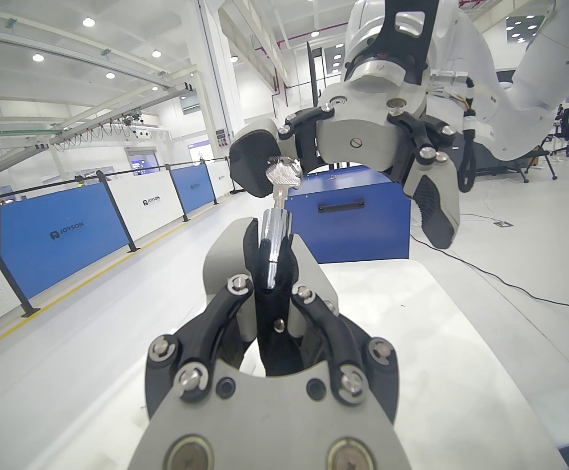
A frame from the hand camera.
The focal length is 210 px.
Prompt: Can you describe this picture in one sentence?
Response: Two robotic grippers meet over a white table in a large, bright indoor space, with a shiny silver cylinder and a key held between them.

Prompt: The key at (282,172) is less than 0.24 meters from camera, true? Answer yes or no.
Response: yes

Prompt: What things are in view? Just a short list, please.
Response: Robot grippers, key, silver cylinder, blue box, white table, barrier panels, cable

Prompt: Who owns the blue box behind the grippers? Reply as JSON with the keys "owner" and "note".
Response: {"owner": null, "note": "The photo doesn't show who owns the blue box, so I can't tell."}

